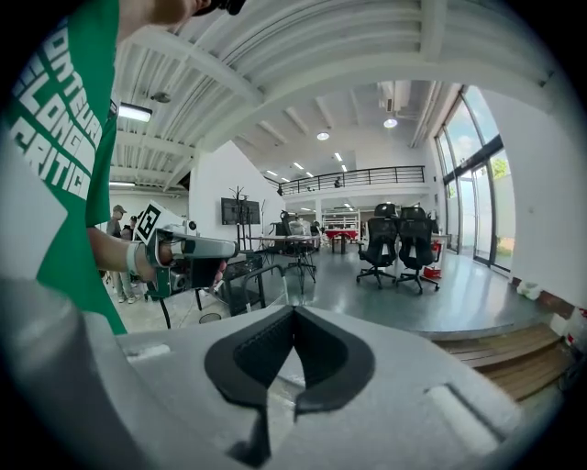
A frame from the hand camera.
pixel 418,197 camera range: 5.13 metres
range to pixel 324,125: 5.71 metres
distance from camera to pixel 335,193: 6.34 metres
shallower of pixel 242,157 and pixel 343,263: pixel 343,263
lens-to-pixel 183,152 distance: 2.02 metres
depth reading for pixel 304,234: 4.01 metres
